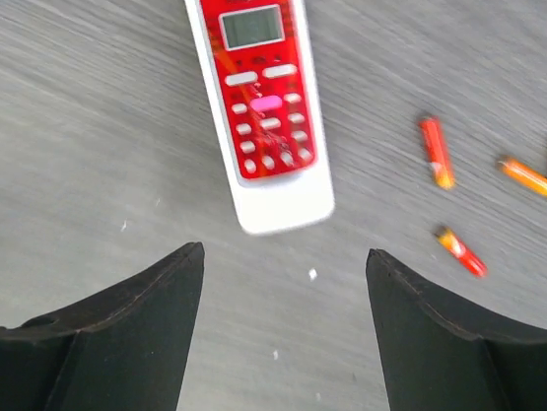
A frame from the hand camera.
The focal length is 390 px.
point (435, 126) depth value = 0.210 m
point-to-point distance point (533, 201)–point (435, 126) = 0.097 m
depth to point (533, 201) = 0.244 m
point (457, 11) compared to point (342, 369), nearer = Point (457, 11)
